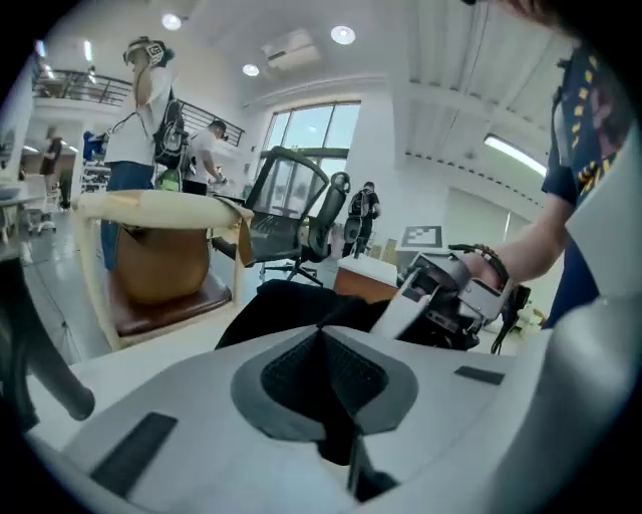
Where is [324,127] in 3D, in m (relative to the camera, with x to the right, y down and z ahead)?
(0.187, -3.715, 3.672)

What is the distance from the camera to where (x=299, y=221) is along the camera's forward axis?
1.025 metres

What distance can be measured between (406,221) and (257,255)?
3236 millimetres

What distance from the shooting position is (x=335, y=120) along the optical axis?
3.498 metres

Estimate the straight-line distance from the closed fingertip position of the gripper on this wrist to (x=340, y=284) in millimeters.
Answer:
909

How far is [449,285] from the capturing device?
0.418 ft

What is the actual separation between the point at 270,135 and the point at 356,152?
3417mm

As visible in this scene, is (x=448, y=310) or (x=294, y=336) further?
(x=448, y=310)

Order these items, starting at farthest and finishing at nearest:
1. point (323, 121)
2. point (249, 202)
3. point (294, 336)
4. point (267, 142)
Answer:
1. point (267, 142)
2. point (323, 121)
3. point (249, 202)
4. point (294, 336)

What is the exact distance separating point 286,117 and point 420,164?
456.0cm

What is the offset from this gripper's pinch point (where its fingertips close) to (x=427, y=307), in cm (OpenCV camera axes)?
(10.0, -0.1, 1.6)

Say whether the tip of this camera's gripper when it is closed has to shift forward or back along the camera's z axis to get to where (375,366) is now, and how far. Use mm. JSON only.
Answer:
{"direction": "back", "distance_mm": 51}

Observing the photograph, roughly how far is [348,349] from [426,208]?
3695mm

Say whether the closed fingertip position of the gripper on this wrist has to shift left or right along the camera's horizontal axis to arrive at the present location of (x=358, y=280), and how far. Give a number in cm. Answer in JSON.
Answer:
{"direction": "right", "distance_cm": 25.1}

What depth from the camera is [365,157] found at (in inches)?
121.62

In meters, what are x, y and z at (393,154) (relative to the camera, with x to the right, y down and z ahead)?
(1.698, -2.269, 2.835)

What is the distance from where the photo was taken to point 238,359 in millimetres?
60

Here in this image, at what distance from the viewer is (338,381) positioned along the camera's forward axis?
83mm

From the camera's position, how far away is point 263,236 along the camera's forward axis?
2.621 feet

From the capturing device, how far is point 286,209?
2.819 feet

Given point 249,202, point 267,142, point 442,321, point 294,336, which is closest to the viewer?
point 294,336

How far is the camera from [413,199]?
2.843 meters

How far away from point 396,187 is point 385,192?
0.881 ft

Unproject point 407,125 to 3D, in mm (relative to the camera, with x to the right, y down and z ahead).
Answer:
(1316, -1897, 1631)

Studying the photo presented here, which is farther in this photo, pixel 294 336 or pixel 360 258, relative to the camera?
pixel 360 258

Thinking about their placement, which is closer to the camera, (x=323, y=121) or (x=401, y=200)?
(x=401, y=200)

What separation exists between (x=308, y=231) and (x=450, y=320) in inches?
50.23
